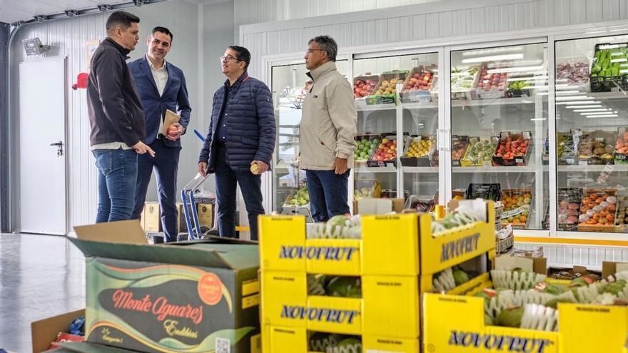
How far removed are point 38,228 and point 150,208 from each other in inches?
89.8

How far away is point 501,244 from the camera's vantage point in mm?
2963

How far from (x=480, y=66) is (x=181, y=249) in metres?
4.51

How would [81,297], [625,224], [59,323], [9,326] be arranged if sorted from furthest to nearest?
[625,224] > [81,297] > [9,326] > [59,323]

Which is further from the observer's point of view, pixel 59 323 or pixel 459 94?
pixel 459 94

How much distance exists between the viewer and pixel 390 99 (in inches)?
234

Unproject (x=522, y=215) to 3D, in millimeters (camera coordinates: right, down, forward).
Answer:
(1807, 340, 5453)

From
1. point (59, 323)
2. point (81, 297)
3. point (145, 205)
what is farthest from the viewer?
point (145, 205)

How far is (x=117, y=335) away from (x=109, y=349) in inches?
1.7

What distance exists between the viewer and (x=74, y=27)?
28.1 feet

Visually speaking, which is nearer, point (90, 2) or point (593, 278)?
point (593, 278)

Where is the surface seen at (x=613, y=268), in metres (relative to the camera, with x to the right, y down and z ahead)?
(1.01, 0.31, 2.12)

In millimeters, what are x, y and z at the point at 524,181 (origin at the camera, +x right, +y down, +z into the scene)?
(1878, 45, 5629)

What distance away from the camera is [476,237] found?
6.01ft

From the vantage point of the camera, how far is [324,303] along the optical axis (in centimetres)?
151

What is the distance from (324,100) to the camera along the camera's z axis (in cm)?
416

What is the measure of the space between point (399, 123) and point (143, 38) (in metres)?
4.12

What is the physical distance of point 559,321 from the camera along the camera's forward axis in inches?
50.9

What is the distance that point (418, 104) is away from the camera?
19.1ft

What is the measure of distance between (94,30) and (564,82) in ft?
19.9

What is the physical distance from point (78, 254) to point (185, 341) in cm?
504

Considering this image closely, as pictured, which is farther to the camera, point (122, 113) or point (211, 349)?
point (122, 113)

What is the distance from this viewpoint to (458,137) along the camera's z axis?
18.9ft
